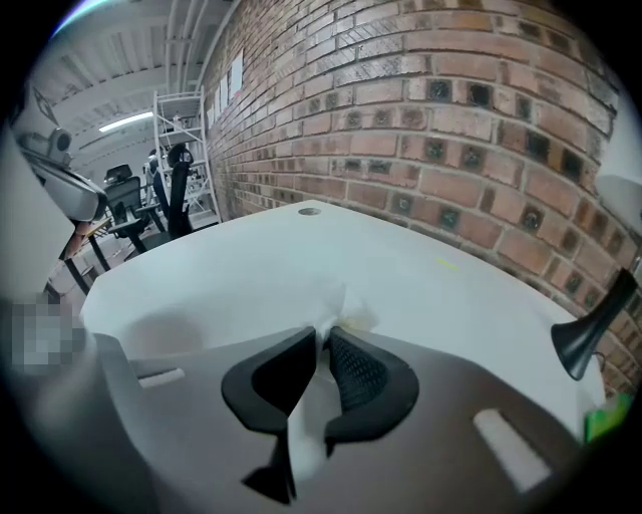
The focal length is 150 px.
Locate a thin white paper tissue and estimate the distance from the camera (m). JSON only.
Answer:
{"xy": [349, 307], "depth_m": 0.135}

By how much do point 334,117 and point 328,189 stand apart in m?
0.196

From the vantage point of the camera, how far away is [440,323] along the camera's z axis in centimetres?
11.6

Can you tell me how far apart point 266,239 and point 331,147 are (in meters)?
0.309

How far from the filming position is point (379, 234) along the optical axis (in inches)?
10.63

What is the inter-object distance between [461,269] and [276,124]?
0.707m

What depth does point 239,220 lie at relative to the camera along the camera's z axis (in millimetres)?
320

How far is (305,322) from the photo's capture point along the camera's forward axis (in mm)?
131

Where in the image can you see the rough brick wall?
(452, 121)

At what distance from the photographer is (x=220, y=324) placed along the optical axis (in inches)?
4.51

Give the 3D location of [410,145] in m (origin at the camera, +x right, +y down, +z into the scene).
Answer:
(0.173, -0.209, 0.233)

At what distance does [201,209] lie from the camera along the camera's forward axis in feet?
6.395

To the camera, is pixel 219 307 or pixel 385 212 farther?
pixel 385 212

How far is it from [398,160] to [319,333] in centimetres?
33.6

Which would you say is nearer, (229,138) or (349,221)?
(349,221)

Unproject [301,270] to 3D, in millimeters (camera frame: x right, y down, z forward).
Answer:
(-25, 22, 182)

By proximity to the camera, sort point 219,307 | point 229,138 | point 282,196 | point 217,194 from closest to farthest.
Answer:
point 219,307 → point 282,196 → point 229,138 → point 217,194

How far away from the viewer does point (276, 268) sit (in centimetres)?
18.4

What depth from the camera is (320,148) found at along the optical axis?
1.258 ft
